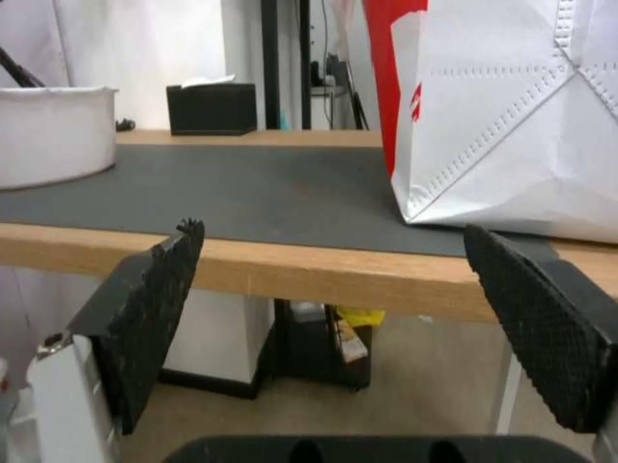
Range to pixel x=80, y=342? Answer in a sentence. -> The depth is 7.0 cm.
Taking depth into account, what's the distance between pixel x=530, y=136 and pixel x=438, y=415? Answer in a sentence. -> I get 106.3 cm.
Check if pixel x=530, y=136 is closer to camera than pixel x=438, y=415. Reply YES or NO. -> YES
